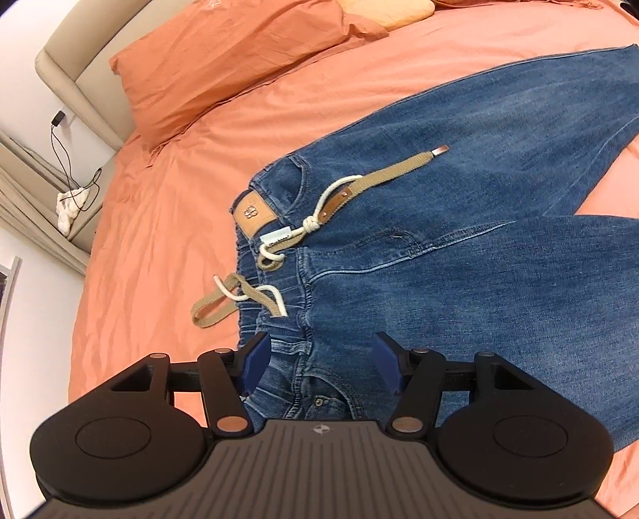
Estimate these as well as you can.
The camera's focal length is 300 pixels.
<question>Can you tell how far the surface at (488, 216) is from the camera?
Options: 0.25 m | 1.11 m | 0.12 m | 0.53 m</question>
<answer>0.25 m</answer>
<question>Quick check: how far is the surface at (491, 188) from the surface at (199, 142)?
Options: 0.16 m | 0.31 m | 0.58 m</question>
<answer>0.58 m</answer>
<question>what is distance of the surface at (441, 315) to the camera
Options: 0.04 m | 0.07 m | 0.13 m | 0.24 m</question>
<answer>0.24 m</answer>
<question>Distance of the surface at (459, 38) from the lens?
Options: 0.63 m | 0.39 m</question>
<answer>0.39 m</answer>
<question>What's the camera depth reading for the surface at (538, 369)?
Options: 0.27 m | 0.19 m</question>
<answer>0.19 m</answer>
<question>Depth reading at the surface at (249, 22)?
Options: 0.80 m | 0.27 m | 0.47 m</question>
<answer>0.47 m</answer>
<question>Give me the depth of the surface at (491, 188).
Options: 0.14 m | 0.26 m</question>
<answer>0.26 m</answer>
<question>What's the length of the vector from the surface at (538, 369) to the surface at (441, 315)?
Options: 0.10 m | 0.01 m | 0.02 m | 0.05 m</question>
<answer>0.10 m</answer>
